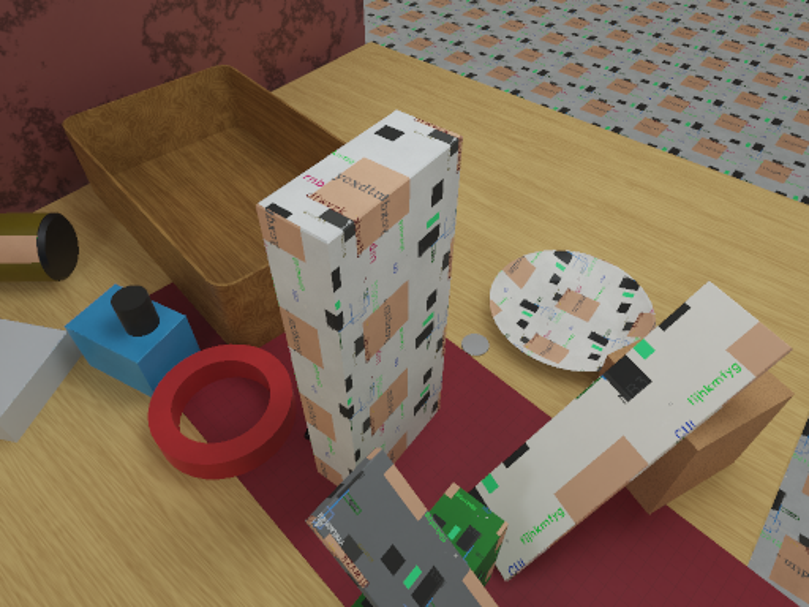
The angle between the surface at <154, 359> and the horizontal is 89 deg.
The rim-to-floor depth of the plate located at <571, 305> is 1.5 cm.
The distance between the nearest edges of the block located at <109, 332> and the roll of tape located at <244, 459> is 0.5 cm.
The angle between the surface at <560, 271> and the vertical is 62 deg.
